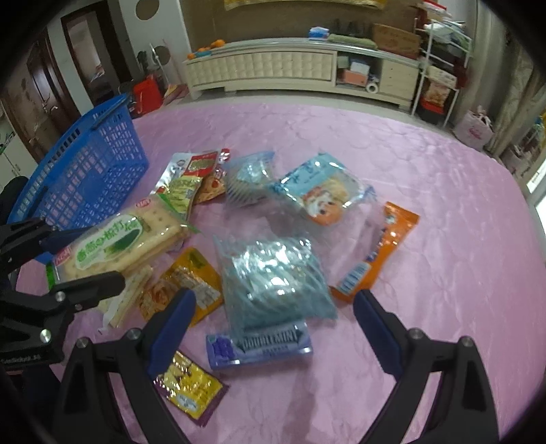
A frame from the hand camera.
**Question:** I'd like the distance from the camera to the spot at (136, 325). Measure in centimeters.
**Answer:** Its depth is about 15.6 centimeters.

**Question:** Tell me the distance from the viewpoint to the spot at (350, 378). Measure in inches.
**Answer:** About 4.9 inches from the camera.

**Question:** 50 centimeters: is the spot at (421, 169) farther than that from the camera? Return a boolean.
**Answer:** false

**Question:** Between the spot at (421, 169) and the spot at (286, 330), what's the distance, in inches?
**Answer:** It comes to 10.6 inches.

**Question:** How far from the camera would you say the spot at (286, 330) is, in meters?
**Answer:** Close to 0.135 meters.

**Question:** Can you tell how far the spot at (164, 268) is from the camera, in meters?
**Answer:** Close to 0.185 meters.

